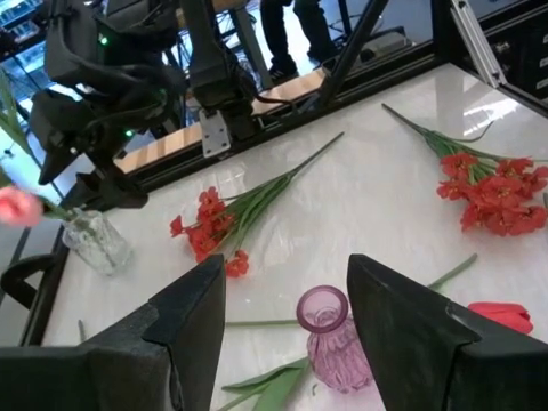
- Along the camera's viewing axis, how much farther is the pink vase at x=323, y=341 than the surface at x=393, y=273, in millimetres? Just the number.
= 189
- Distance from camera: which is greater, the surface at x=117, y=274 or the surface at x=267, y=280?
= surface at x=117, y=274
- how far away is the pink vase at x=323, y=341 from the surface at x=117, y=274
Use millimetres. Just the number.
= 373
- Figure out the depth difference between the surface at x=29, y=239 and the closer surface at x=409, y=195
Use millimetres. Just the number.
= 2011
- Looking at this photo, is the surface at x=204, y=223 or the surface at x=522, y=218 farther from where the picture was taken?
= surface at x=204, y=223
